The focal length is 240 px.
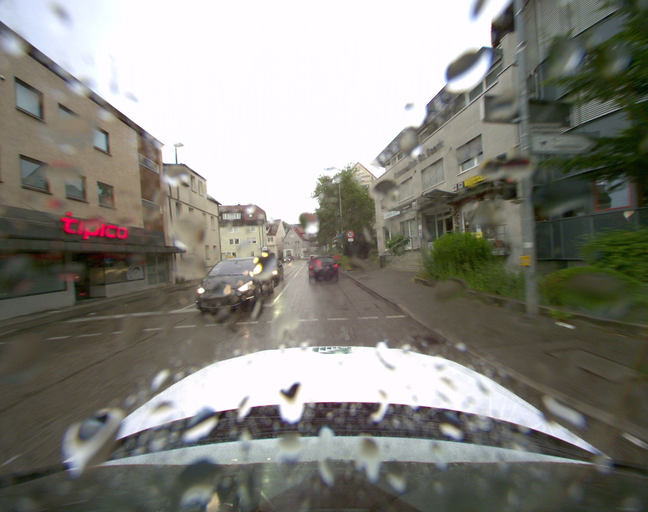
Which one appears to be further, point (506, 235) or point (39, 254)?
point (506, 235)

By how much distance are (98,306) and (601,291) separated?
15341 mm

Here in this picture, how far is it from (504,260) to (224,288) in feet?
39.7

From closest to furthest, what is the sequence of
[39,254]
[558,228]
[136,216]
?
[39,254] < [558,228] < [136,216]

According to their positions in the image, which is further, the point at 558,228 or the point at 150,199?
the point at 150,199

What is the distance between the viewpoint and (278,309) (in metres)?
7.17

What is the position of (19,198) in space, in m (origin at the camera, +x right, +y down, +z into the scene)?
(-10.58, -1.89, 8.29)

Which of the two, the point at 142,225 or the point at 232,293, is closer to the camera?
the point at 232,293

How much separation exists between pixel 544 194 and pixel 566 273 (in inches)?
319

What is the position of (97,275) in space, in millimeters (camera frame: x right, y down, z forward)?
(-11012, 1002, 11533)

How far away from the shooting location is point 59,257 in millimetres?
9495

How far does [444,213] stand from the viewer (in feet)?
58.9

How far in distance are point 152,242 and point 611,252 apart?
17.8 metres

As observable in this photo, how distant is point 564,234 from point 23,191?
20.6 metres

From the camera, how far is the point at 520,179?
4.72 metres

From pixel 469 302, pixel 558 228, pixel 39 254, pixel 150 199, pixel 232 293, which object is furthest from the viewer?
pixel 150 199

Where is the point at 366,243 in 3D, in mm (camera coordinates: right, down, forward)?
(4223, -1255, 26837)

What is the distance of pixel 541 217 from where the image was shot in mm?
11456

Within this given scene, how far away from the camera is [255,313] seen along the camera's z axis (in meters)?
6.81

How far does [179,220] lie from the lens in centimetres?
1739

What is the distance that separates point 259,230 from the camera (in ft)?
181

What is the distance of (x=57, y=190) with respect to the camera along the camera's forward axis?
9578 millimetres

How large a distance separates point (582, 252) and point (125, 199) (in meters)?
18.6
